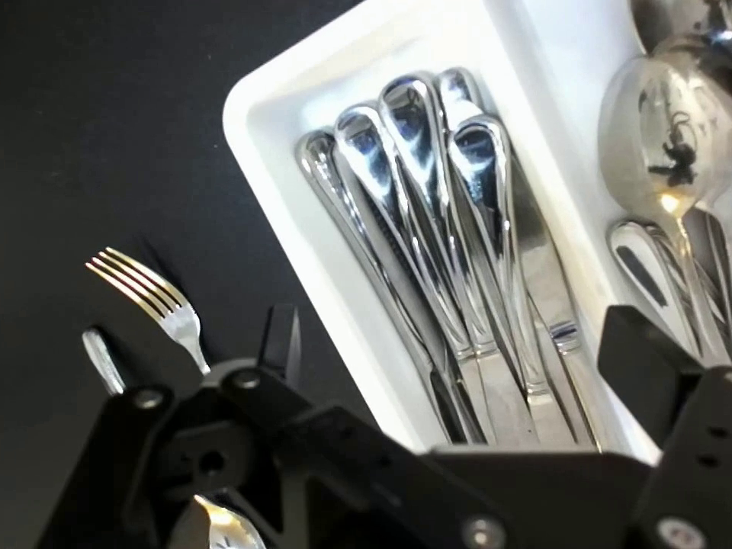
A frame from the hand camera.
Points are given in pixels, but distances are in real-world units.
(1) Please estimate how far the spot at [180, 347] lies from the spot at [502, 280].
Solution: Roughly 7.0 inches
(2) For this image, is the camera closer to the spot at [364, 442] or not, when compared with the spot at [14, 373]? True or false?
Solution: True
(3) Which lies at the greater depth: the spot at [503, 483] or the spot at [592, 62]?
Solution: The spot at [592, 62]
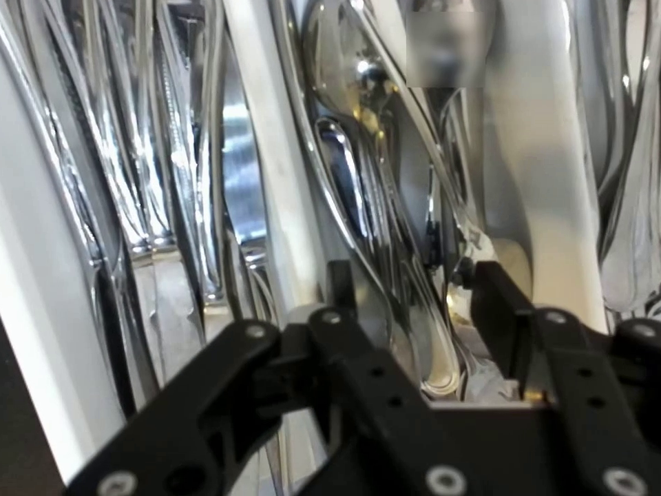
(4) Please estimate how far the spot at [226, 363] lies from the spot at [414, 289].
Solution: Roughly 4.6 inches
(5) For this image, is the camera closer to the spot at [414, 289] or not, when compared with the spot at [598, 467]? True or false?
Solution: False
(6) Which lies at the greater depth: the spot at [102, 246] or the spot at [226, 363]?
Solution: The spot at [102, 246]
